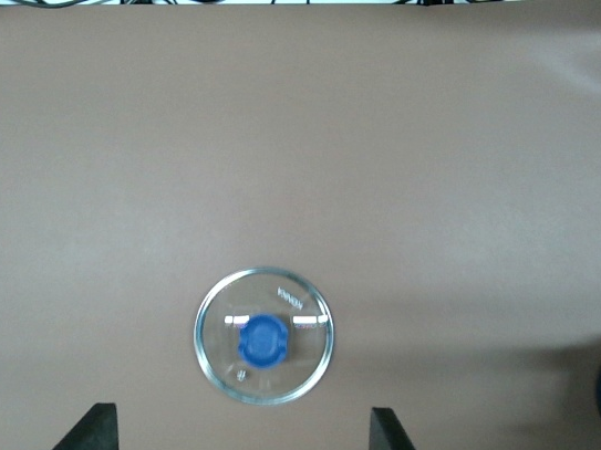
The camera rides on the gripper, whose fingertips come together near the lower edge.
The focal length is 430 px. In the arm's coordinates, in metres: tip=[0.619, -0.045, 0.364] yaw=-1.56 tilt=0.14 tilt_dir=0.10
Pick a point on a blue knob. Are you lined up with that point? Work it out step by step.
Blue knob: at (263, 334)
Where the gripper would land: (266, 339)
Offset right in the image ≈ -0.003 m
Offset up in the image ≈ 0.006 m
Image right, in the arm's axes = (cos(yaw), sin(yaw)) = (cos(-1.56), sin(-1.56)) = (0.011, -1.000)
Image up, in the arm's axes = (-sin(yaw), cos(yaw)) = (1.000, 0.011)
Move = offset right × image right + offset up × image up = -0.003 × (0.011, -1.000) + 0.006 × (1.000, 0.011) = (0.006, 0.003) m
Goal = tip + move = (0.619, -0.045) + (0.006, 0.003) = (0.625, -0.042) m
Distance to move = √(0.006² + 0.003²) = 0.007 m
Lined up (within 0.02 m)? 0.007 < 0.02, so yes
